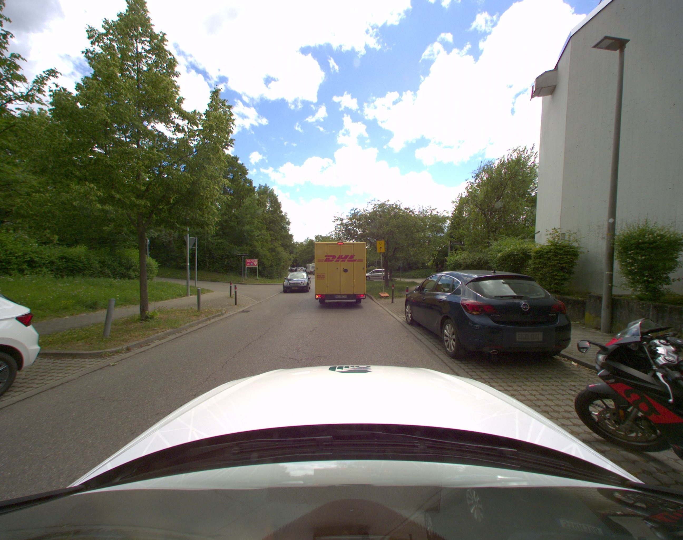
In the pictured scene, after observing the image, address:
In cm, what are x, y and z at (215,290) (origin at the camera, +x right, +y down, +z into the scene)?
(-872, 147, 1708)

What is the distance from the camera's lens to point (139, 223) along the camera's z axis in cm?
660

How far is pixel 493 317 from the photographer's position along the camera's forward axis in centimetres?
382

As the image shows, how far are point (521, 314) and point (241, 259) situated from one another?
26855mm

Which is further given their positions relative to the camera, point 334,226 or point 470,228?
point 334,226

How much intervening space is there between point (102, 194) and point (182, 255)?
23731 mm

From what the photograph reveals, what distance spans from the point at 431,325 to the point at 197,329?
5.91 meters

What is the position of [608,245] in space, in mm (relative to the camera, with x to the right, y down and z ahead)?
(5617, -497, 5484)

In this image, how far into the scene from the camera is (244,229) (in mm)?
25640

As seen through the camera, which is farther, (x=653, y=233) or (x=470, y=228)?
(x=470, y=228)

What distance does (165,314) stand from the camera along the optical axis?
776 cm

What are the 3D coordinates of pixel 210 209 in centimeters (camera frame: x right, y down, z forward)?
(-389, -165, 729)

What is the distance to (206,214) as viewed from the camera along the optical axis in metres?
7.27

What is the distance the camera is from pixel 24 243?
964cm

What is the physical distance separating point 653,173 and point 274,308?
11649mm

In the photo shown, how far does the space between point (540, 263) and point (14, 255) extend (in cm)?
1754

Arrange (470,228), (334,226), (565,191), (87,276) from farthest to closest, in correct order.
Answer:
(334,226), (470,228), (87,276), (565,191)

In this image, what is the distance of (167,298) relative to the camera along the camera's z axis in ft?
37.9

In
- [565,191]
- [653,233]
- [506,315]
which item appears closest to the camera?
[506,315]

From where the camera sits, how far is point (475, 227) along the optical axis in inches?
677

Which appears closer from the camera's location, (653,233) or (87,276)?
(653,233)

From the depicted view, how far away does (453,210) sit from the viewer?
20.1m

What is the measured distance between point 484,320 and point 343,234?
16476 mm
